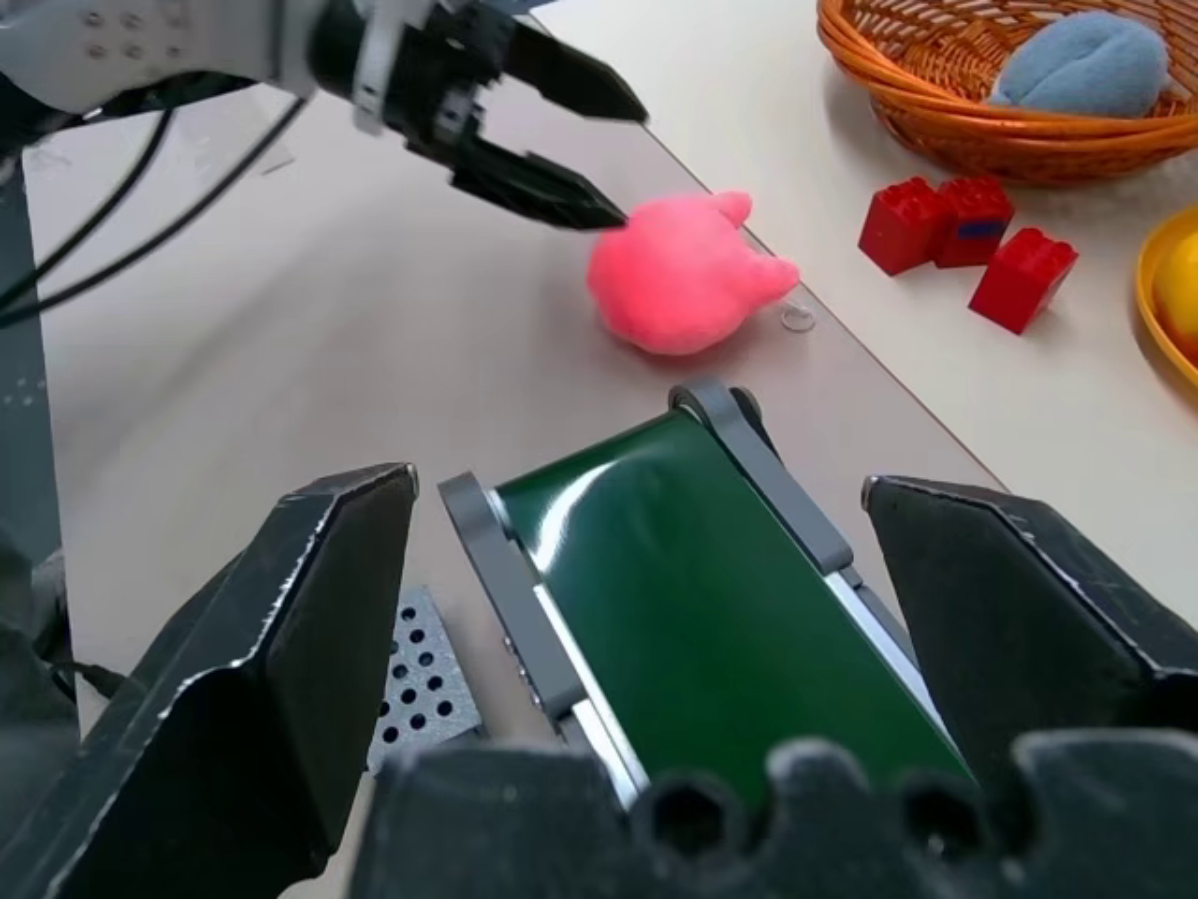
1. Considering the gripper fingers open to 0.04 m, is the pink plush toy narrow enough to fit between them?
No.
2. Seen in the photo, is the yellow plate at column 1167, row 242 positioned left or right of the pink plush toy?
Right.
